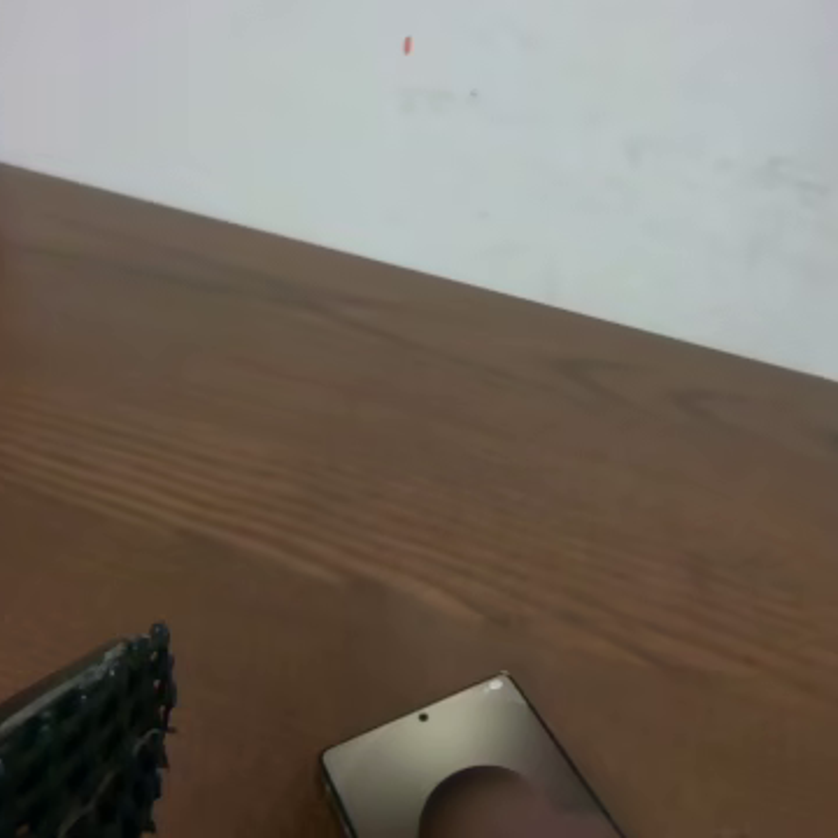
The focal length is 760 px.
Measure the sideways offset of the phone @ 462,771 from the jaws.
It comes to 0.9 inches to the left.
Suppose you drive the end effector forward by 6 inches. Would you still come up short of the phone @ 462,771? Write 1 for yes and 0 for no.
0
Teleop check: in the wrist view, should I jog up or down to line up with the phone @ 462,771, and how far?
Approximately 5.7 inches down.
